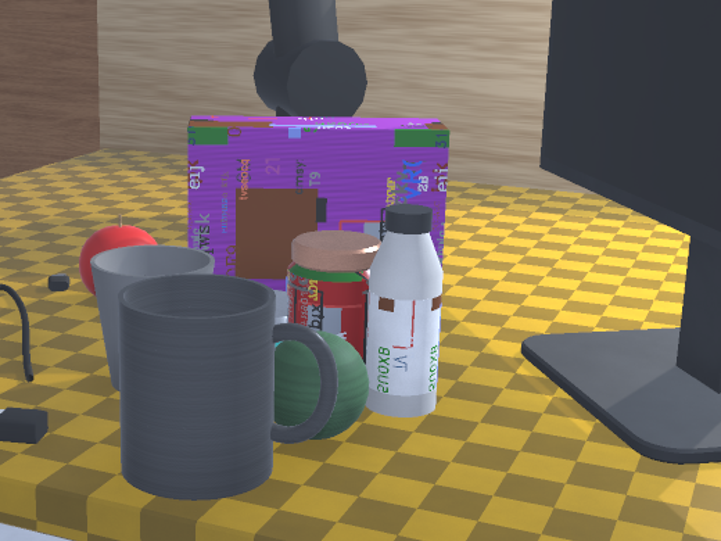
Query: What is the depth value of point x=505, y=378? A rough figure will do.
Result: ~869 millimeters
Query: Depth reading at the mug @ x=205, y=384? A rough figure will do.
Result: ~644 millimeters
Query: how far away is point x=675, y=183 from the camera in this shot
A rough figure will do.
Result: ~850 millimeters
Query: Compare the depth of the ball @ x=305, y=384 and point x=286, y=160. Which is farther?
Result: point x=286, y=160
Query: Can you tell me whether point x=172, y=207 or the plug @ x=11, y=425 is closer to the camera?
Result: the plug @ x=11, y=425
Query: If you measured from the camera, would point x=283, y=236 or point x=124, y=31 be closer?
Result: point x=283, y=236
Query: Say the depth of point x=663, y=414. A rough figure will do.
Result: ~788 millimeters
